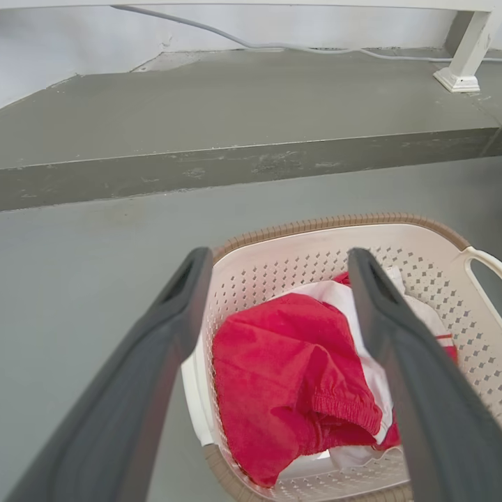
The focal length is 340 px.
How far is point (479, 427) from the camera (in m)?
0.056
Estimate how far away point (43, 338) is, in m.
0.382
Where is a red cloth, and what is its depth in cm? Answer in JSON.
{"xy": [295, 399], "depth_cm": 29.1}
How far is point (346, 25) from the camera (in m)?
0.746
